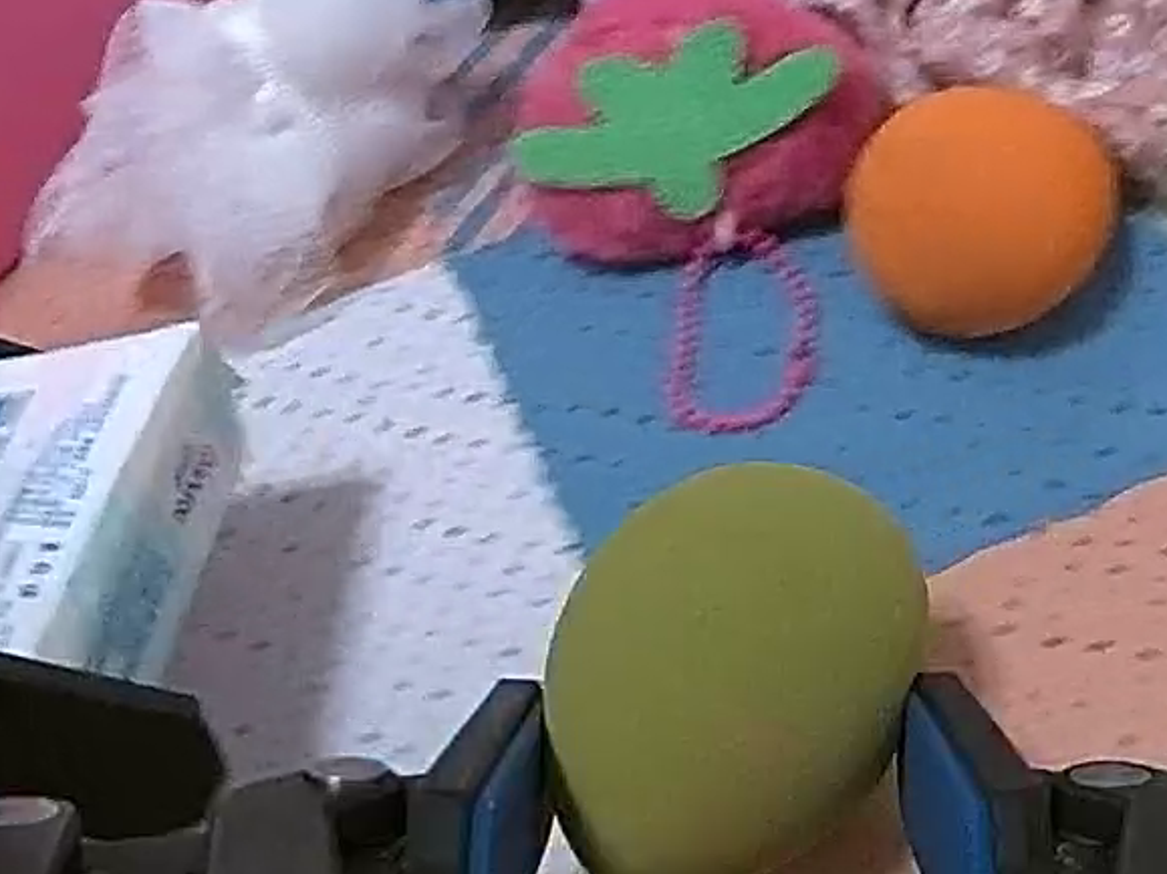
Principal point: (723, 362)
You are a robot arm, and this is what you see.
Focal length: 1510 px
Question: What is the position of the green egg-shaped sponge expressed in the camera frame? Axes: x right, y up, z backward. Answer in mm.
Answer: 1, -31, -136

Question: What is the position of the orange foam ball expressed in the camera frame? Axes: x right, y up, z backward. Answer in mm.
Answer: 40, 26, -233

